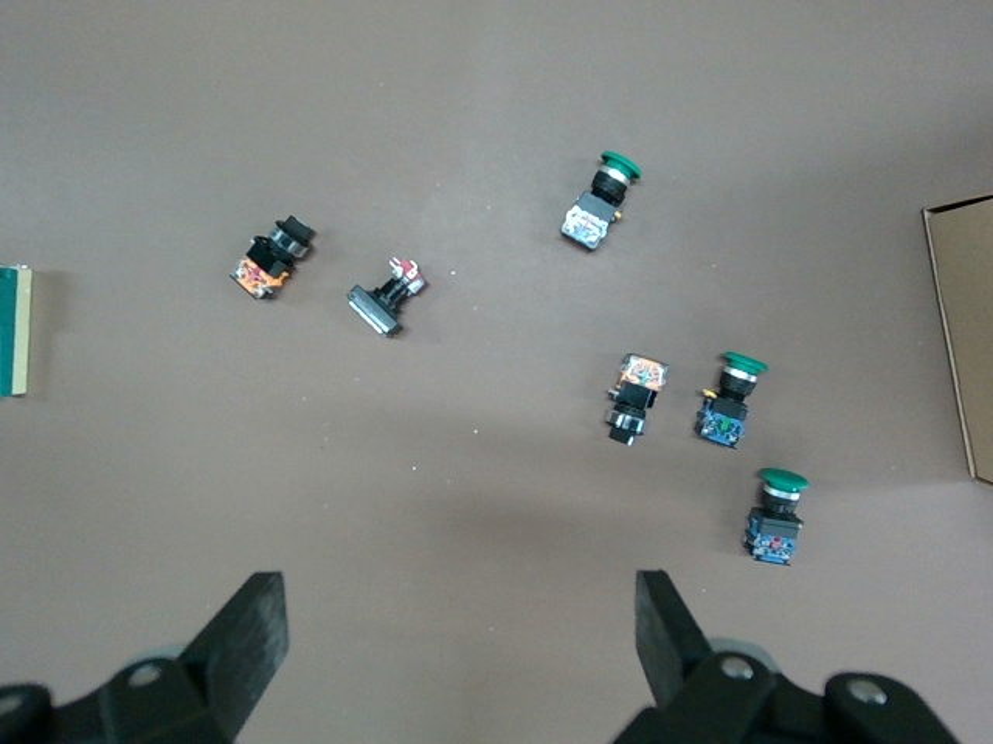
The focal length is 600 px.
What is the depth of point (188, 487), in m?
0.575
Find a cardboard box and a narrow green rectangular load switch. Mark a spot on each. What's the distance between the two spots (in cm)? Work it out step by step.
Cardboard box: at (959, 228), depth ≈ 47.7 cm
Narrow green rectangular load switch: at (16, 278), depth ≈ 54.7 cm
Offset in the image plane ≈ 81.4 cm
Depth offset = 54.7 - 47.7 = 7.0 cm
Distance = sqrt(offset in the image plane^2 + depth offset^2) = sqrt(81.4^2 + 7.0^2) = 81.7 cm
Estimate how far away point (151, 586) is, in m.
0.586
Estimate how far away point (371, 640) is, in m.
0.576
